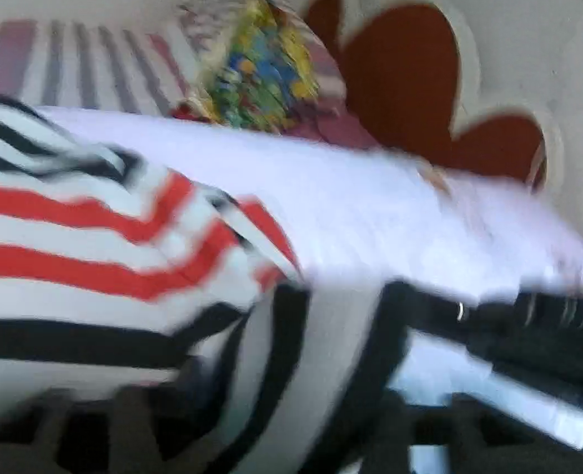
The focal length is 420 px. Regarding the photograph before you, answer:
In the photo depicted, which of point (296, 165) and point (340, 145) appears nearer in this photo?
point (296, 165)

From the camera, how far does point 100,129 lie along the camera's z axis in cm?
32.4

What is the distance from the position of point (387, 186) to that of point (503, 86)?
0.914 metres

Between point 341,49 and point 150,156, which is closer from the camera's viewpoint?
point 150,156

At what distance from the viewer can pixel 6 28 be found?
1.096m

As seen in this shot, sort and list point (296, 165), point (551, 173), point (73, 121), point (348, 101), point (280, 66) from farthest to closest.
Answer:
point (348, 101) → point (280, 66) → point (551, 173) → point (296, 165) → point (73, 121)

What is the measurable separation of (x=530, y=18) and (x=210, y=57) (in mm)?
1037

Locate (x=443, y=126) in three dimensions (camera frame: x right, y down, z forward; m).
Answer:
(0.492, -0.361, 1.235)

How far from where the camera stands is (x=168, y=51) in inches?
55.00

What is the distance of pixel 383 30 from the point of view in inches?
55.37

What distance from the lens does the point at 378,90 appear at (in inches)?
56.28

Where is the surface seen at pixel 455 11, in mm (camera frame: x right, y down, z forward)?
(571, -783, 1184)

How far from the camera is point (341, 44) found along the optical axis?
1.574 metres

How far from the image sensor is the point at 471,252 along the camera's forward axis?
0.484 metres

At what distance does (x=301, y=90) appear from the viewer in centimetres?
122.6

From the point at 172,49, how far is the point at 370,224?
1285 mm

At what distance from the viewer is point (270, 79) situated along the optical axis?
3.898 ft

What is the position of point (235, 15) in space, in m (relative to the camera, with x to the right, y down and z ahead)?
(-0.175, -0.744, 1.223)

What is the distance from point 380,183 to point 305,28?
105.8 centimetres

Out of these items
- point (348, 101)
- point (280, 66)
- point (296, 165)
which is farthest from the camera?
point (348, 101)

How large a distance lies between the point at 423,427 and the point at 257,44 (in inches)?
50.27

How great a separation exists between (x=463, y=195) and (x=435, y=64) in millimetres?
818

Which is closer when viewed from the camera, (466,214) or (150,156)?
(150,156)
